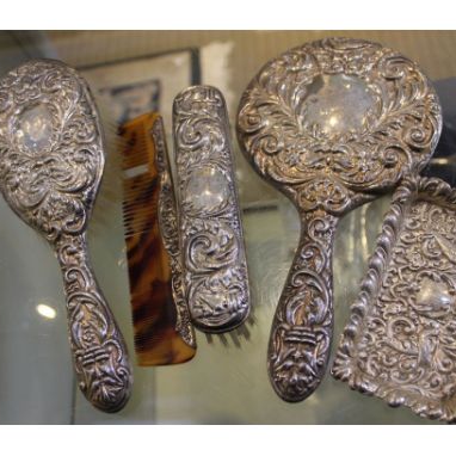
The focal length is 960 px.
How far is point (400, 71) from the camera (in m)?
0.671
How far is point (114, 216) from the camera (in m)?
0.695
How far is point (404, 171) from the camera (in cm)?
63.9
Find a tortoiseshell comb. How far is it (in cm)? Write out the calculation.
Position in the image: (154, 246)
Opposite edges: (140, 117), (164, 363)
Apparent size = √((164 − 140)² + (363 − 117)²) = 247 px
True size ≈ 17.0 cm
Distance = focal length × true size ÷ apparent size = 960 × 17.0 ÷ 247 = 66.1 cm
